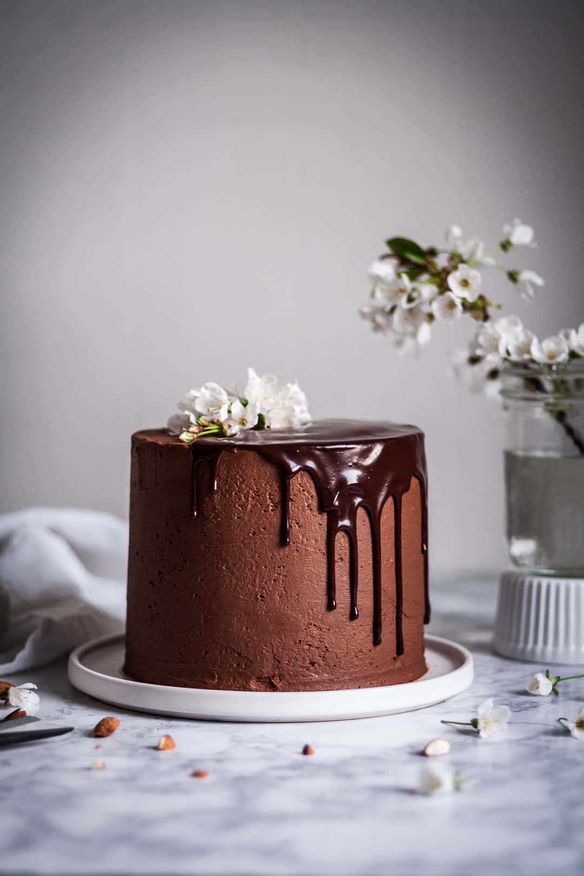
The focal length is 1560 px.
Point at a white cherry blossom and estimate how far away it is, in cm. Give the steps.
Location: (488, 721)
Edges: (441, 723), (509, 718)
Apparent span = sqrt((509 - 441)^2 + (723 - 718)^2) = 68 px
True span: about 3.6 cm
Distance from the camera = focal length * true span / apparent span = 1560 * 3.6 / 68 = 82.6 cm
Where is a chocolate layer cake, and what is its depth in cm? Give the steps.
Location: (279, 559)
Edges: (130, 577), (424, 538)
Apparent span = sqrt((424 - 130)^2 + (577 - 538)^2) = 297 px
True span: about 16.0 cm
Distance from the camera = focal length * true span / apparent span = 1560 * 16.0 / 297 = 84.0 cm
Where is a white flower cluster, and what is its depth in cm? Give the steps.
Location: (437, 284)
Edges: (363, 317), (533, 244)
Apparent span = sqrt((533 - 363)^2 + (317 - 244)^2) = 185 px
True span: about 11.3 cm
Distance from the camera = focal length * true span / apparent span = 1560 * 11.3 / 185 = 95.3 cm
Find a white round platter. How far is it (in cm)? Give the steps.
Location: (269, 704)
Edges: (73, 683), (465, 687)
Apparent span = sqrt((465 - 73)^2 + (687 - 683)^2) = 392 px
True span: about 21.0 cm
Distance from the camera = focal length * true span / apparent span = 1560 * 21.0 / 392 = 83.6 cm
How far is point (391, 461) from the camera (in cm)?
85.7
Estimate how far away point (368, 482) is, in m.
0.844
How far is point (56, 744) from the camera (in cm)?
80.3
